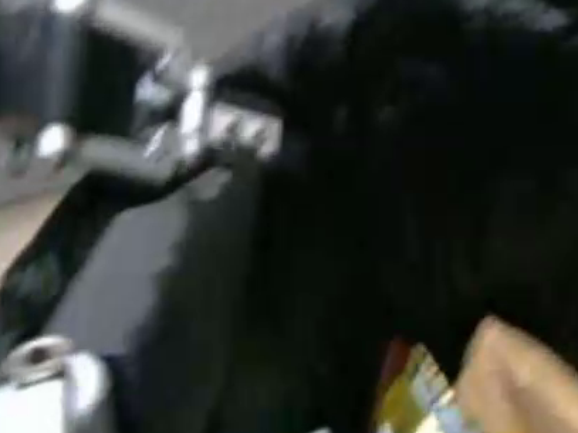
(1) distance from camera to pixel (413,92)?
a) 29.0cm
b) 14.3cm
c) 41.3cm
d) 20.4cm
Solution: a)
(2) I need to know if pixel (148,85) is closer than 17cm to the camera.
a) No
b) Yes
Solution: a)
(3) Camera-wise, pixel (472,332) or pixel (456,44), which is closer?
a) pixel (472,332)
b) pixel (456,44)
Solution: b)
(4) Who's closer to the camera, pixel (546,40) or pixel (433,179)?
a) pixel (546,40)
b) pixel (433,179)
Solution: a)
